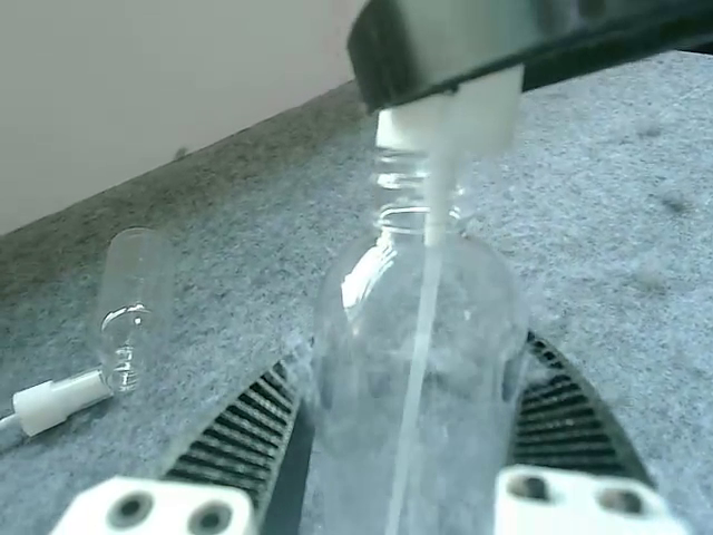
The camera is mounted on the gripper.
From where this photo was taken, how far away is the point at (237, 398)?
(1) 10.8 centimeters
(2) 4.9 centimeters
1

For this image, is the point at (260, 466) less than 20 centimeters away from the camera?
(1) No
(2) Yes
2

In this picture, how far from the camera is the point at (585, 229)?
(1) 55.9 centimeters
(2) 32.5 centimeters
2

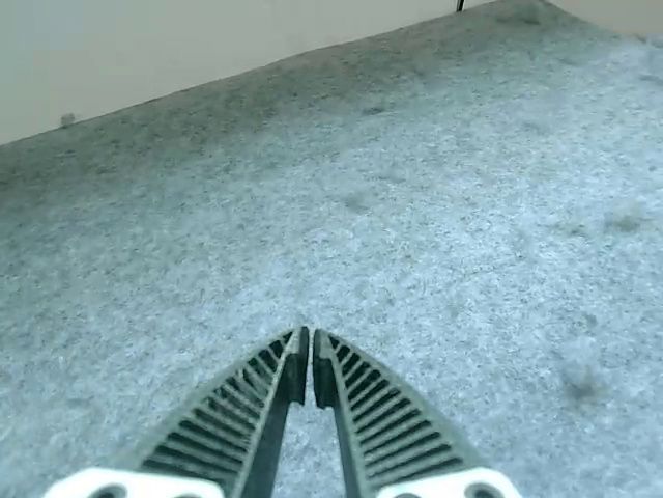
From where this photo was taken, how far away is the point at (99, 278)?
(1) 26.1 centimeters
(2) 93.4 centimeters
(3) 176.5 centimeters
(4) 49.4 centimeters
1

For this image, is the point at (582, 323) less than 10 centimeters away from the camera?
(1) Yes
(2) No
2

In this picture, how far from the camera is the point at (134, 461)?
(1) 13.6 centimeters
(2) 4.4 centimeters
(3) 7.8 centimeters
3

